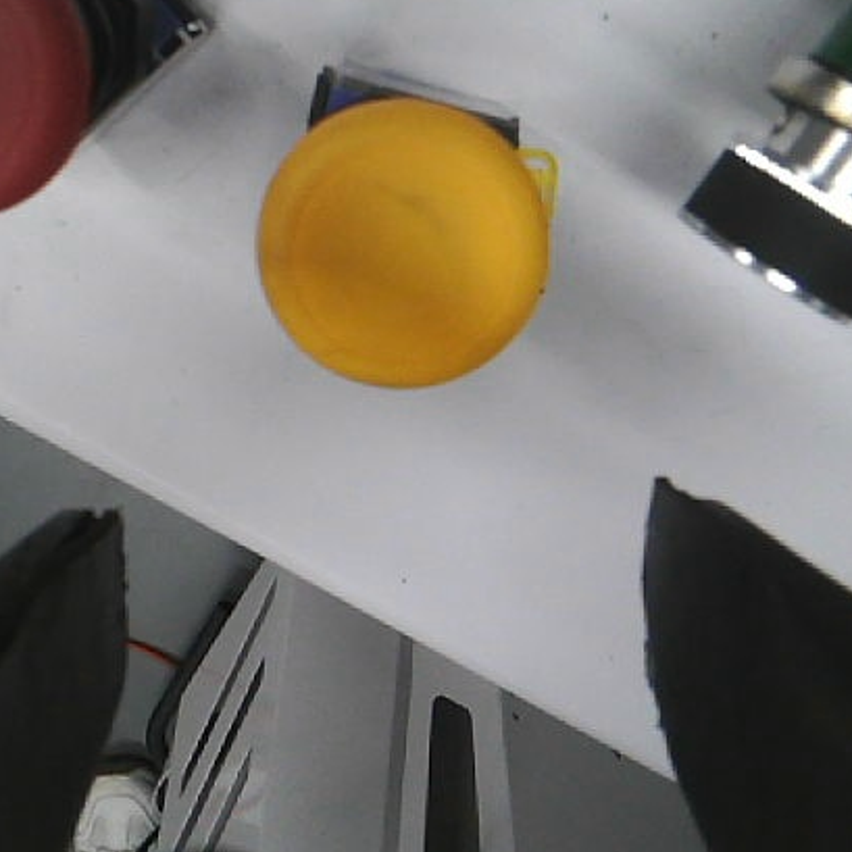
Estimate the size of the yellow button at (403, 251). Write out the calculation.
Actual span ≈ 3.7 cm
Edges: (403, 98), (403, 386)
Span in pixels = 386 − 98 = 288 px
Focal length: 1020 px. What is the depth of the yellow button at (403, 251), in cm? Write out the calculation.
Depth = focal length × actual span / span in pixels = 1020 × 3.7 / 288 = 13.1 cm
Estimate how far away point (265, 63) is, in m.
0.196
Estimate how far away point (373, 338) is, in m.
0.134
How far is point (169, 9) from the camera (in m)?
0.176
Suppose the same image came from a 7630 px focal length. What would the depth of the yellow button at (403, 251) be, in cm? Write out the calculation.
Depth = focal length × actual span / span in pixels = 7630 × 3.7 / 288 = 98.0 cm
